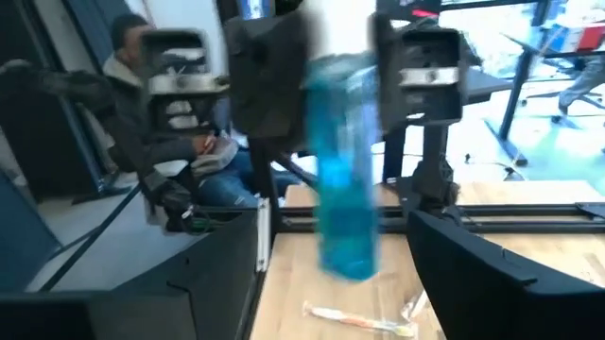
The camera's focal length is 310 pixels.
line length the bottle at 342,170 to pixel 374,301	54 cm
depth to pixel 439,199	63 cm
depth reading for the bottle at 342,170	10 cm
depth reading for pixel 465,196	76 cm
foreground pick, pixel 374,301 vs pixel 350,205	pixel 350,205
